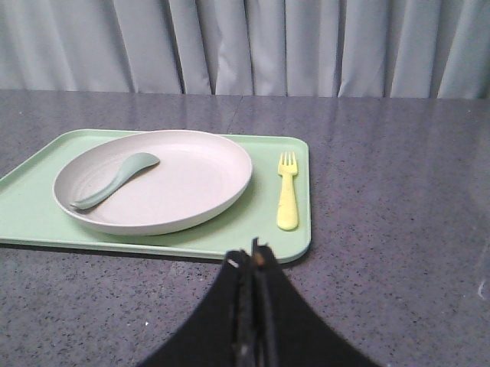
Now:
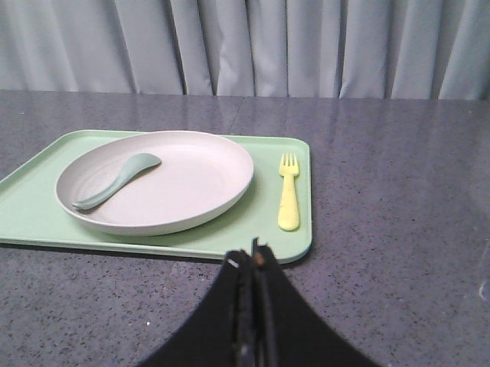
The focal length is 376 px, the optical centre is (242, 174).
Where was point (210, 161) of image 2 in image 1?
[208, 161]
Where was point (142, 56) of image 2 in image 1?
[141, 56]
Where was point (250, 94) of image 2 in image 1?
[249, 93]
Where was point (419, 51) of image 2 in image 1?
[418, 50]
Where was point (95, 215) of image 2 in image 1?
[93, 215]
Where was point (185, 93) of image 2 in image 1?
[184, 92]
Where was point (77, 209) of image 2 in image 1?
[75, 208]
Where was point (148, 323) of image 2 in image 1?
[147, 324]
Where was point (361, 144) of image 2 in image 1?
[360, 144]
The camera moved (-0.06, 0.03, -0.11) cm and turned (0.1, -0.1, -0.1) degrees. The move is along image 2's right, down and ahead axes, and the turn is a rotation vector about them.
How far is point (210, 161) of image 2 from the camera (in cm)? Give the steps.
Same point in image 1: (208, 161)
Lens distortion: small
Without the rotation = (208, 161) rotated by (-0.1, 0.1, 0.1) degrees = (209, 162)
Parallax in x = 209 − 210 = -1 px, too small to triangulate
Estimated depth ≈ 52.6 cm
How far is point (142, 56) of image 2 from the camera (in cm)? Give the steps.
Same point in image 1: (141, 56)
Lens distortion: small
Without the rotation = (141, 56) rotated by (-0.1, 0.1, 0.1) degrees = (142, 57)
Parallax in y = 57 − 56 = 1 px, too small to triangulate
Estimated depth ≈ 78.5 cm
